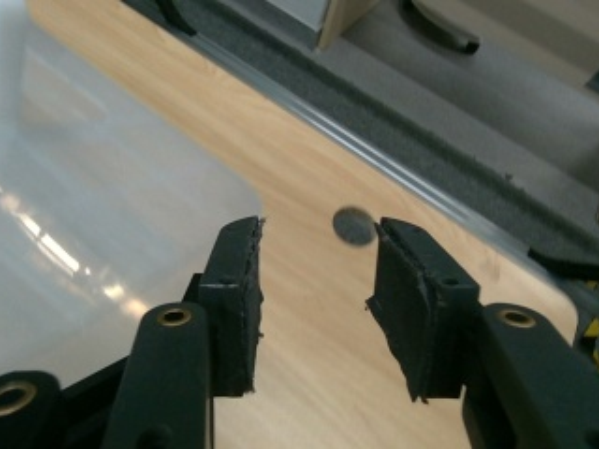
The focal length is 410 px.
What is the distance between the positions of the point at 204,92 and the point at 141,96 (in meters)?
0.073

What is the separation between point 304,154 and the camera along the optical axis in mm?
468

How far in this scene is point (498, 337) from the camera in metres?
0.066

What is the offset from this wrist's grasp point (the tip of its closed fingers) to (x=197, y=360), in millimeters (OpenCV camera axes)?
(-20, 14, -52)

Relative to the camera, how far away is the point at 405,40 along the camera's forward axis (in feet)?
5.465

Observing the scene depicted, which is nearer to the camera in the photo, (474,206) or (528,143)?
(474,206)

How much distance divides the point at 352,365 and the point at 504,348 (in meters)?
0.316

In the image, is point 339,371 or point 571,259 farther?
point 571,259

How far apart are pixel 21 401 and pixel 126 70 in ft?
1.626

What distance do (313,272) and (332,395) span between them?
0.369ft

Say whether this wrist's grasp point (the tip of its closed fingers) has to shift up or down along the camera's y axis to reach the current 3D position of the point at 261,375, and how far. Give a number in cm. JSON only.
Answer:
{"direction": "down", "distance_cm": 11.9}

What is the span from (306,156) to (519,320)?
0.409 meters

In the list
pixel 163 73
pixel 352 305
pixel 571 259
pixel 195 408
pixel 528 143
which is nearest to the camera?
pixel 195 408

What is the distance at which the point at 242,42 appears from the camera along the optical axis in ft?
4.775

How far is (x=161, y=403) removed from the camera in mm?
52

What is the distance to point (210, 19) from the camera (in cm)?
148.1

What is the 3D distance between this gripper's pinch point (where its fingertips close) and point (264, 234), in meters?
0.295

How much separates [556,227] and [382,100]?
0.708 m

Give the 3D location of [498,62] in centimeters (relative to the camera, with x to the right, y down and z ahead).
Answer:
(83.1, -67.8, 172.4)

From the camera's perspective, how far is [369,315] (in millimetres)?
387

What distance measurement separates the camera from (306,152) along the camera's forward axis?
47.1 cm

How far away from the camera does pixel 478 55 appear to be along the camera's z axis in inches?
67.73

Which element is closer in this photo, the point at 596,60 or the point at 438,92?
the point at 596,60

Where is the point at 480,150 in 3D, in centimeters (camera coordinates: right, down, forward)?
(62.4, -25.7, 143.3)

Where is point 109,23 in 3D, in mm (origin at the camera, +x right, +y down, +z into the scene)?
(-242, -256, 505)

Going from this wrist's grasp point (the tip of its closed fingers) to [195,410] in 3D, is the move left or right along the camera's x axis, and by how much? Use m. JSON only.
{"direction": "left", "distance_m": 0.018}

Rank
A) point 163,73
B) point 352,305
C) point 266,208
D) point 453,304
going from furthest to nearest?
point 163,73, point 266,208, point 352,305, point 453,304
